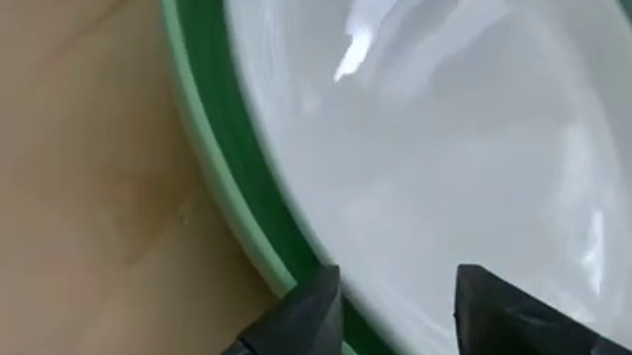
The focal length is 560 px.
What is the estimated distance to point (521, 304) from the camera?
8.3cm

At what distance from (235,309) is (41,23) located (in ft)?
0.265

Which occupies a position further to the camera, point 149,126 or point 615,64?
point 615,64

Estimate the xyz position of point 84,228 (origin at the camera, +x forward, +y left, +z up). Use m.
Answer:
(0.119, 0.049, -0.011)

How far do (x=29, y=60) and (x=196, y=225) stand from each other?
52 mm

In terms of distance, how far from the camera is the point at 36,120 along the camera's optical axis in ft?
0.402

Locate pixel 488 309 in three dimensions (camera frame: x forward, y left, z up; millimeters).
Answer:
(83, -26, -20)

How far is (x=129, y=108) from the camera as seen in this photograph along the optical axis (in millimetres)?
137

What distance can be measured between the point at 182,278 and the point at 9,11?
0.235ft

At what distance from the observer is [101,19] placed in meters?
0.142

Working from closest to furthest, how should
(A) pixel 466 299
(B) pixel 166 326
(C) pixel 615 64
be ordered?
1. (A) pixel 466 299
2. (B) pixel 166 326
3. (C) pixel 615 64

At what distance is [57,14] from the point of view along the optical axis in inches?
5.34

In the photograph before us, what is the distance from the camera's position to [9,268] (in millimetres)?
108

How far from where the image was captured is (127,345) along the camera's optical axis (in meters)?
0.115

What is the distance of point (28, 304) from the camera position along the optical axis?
10.7cm

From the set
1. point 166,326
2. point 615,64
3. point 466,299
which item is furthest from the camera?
point 615,64

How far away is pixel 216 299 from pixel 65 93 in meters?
0.058

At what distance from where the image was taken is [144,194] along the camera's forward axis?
0.131m

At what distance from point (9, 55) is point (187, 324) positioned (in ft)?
0.233

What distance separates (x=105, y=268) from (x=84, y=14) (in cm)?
6.4

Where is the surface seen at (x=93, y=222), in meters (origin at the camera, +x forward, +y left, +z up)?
(0.121, 0.048, -0.010)

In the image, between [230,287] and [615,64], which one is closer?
[230,287]

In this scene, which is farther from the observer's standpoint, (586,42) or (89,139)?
(586,42)
